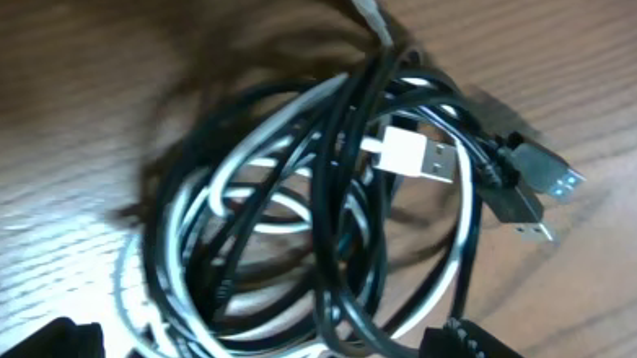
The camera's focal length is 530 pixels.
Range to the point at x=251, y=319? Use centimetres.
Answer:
Looks like 18 cm.
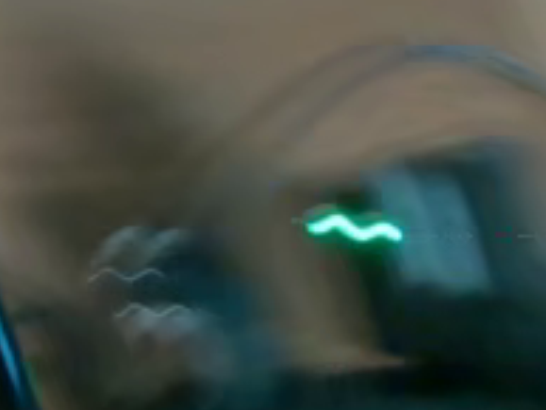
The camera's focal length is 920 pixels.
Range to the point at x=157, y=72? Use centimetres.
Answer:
Looks like 56 cm.
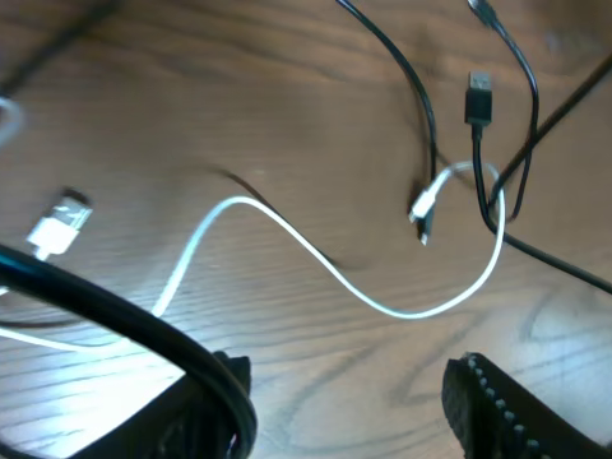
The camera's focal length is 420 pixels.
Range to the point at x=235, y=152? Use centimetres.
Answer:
Looks like 25 cm.
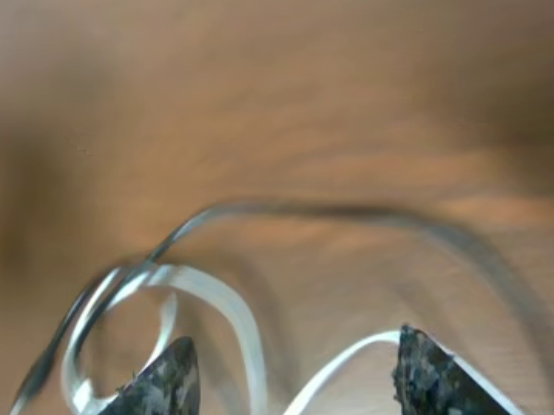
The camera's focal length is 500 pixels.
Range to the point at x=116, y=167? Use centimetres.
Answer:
Looks like 36 cm.
